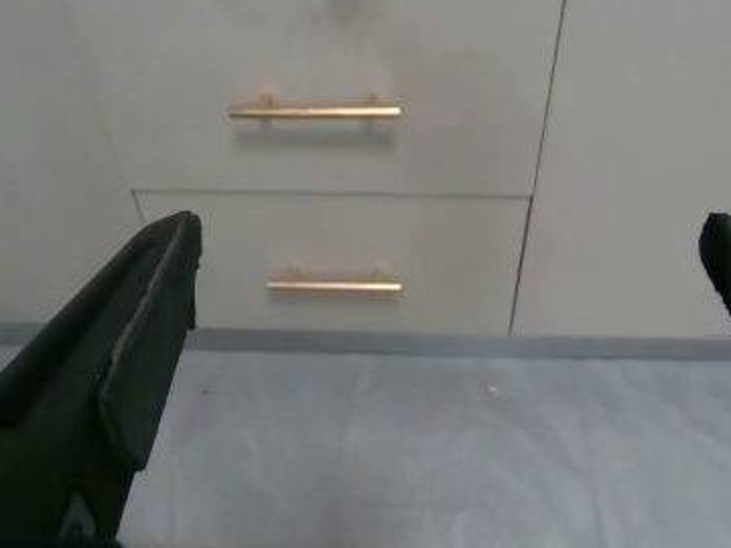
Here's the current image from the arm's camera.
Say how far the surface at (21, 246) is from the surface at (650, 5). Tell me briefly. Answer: Best guess: 67.2 centimetres.
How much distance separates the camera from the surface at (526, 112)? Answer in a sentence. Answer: It's roughly 59.3 centimetres from the lens.
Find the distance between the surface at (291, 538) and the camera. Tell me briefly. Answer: Approximately 74.1 centimetres.
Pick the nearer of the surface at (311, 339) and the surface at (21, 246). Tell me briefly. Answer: The surface at (21, 246), I think.
